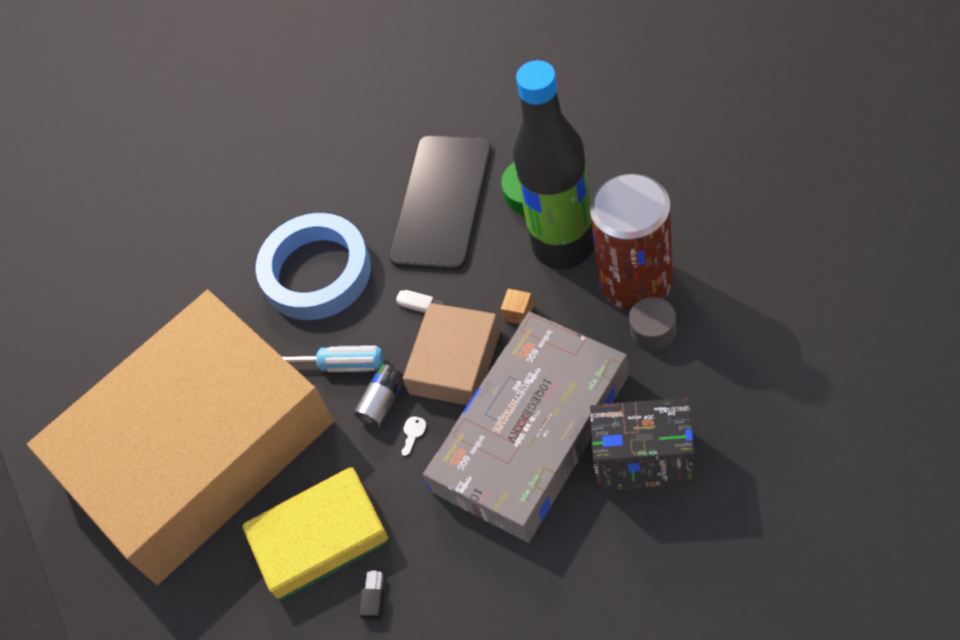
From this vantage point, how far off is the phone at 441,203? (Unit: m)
1.182 meters
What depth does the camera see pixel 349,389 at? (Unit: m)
1.101 meters
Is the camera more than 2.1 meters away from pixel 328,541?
nope
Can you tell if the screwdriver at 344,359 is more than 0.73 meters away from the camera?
yep
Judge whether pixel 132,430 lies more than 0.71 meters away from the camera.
yep
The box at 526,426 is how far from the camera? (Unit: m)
1.013 meters
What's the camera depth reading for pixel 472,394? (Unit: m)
1.051 meters
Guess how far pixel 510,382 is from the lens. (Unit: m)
1.036 meters
